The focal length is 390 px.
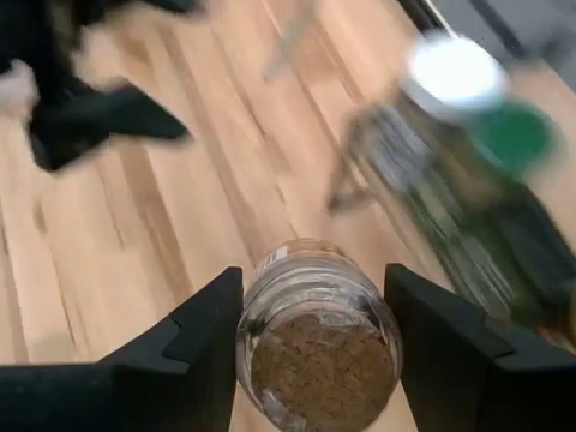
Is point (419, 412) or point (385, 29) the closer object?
point (419, 412)

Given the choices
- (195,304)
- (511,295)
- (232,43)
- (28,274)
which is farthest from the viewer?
(232,43)

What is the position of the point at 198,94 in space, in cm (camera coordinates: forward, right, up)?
(51.2, -11.8, 16.1)

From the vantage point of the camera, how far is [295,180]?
0.467m

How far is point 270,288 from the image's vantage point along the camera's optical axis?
0.094 metres

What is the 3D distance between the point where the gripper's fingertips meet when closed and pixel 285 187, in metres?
0.358

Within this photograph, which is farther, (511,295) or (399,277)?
(511,295)

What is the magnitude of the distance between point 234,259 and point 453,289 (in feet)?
0.775

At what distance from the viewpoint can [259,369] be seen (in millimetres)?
83

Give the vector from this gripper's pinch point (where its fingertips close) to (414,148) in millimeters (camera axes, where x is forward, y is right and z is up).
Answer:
(126, 68, 60)

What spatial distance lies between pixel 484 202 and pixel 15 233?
47.6cm

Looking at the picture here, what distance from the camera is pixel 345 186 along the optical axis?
46.6 cm

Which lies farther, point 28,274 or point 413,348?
point 28,274

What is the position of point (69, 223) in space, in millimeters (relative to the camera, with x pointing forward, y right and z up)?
(442, -253, -9)

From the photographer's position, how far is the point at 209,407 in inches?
2.69

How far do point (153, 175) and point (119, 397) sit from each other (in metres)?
0.460

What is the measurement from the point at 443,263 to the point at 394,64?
1.192 ft

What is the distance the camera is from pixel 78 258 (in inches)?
16.81

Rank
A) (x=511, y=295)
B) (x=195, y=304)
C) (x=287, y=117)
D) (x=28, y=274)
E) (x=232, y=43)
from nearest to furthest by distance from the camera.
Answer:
(x=195, y=304) < (x=511, y=295) < (x=28, y=274) < (x=287, y=117) < (x=232, y=43)

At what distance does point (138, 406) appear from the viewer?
0.133 feet

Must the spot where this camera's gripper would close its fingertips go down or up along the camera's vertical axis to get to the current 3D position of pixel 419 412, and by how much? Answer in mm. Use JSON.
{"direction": "down", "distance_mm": 23}

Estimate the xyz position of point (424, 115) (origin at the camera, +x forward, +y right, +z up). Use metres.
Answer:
(0.217, 0.075, 0.055)

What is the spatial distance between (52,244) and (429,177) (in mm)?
406

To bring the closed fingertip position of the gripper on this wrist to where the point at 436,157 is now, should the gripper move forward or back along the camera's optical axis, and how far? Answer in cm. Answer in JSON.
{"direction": "forward", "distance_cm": 11.6}

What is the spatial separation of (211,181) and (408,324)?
1.313 feet

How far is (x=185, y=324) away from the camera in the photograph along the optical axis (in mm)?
69

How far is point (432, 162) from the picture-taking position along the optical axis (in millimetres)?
229
